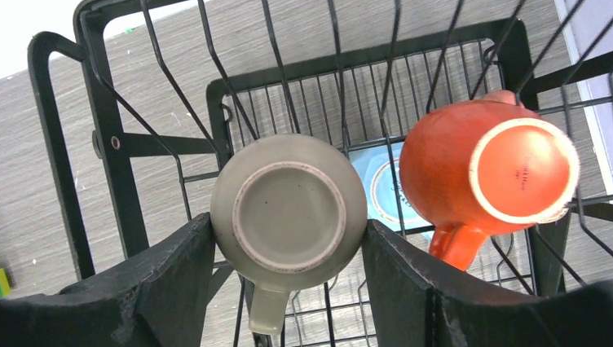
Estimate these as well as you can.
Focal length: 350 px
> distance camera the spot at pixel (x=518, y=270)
About 35.6 cm.
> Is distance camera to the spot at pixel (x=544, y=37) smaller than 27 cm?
No
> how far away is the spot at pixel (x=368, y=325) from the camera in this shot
Looks like 37.5 cm.
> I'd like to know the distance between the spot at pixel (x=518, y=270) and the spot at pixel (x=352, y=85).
Somewhere around 25.2 cm.
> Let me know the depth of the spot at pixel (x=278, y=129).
Its depth is about 37.3 cm.
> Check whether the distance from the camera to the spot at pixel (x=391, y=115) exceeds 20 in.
No
